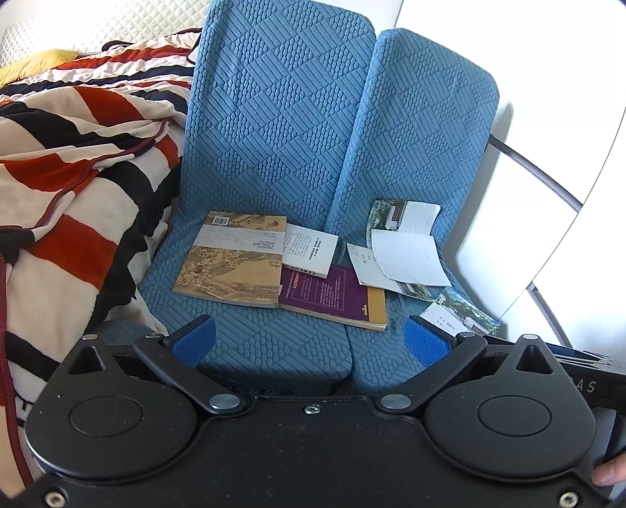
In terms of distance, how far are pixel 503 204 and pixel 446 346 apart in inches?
29.81

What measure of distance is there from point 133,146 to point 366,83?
50.0 centimetres

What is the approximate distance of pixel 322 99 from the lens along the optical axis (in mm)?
569

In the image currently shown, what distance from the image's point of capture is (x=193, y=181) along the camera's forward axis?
0.667 m

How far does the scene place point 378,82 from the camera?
0.515 meters

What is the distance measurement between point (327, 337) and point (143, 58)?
1338mm

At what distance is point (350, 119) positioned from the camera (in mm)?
591

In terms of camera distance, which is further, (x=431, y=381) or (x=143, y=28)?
(x=143, y=28)

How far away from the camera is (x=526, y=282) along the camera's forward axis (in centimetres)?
58.0

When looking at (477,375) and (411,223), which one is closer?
(477,375)

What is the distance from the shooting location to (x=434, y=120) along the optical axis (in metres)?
0.572

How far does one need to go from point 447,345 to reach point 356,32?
24.46 inches

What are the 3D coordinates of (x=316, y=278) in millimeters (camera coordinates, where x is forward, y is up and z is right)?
(604, -53, 12)

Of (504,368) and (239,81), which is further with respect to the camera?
(239,81)

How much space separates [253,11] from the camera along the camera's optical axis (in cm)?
44.8

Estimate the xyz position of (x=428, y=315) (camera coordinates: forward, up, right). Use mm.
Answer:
(592, -136, 252)

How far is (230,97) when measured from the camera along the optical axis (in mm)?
558

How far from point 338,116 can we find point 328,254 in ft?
0.994

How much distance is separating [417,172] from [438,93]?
19.5 centimetres

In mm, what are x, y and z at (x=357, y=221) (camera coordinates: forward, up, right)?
(717, 74, 115)

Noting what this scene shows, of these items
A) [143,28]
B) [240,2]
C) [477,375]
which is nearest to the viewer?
[477,375]

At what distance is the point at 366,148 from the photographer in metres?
0.601

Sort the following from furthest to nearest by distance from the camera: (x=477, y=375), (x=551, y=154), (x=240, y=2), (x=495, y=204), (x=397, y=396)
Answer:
1. (x=495, y=204)
2. (x=551, y=154)
3. (x=240, y=2)
4. (x=477, y=375)
5. (x=397, y=396)
